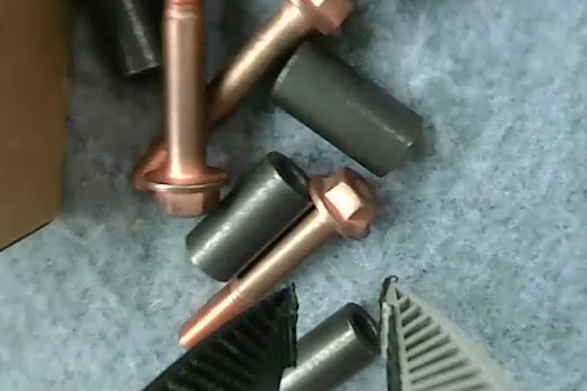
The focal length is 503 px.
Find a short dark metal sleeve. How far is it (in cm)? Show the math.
Pixel: (327, 356)
Edges: (304, 334), (341, 384)
Size in the image = √((341 − 304)² + (384 − 334)²) = 62 px
Actual size ≈ 1.7 cm
Depth = focal length × actual size / size in the image = 503 × 1.7 / 62 = 13.8 cm
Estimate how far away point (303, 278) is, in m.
0.149
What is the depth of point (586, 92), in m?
0.124
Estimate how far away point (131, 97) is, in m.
0.139
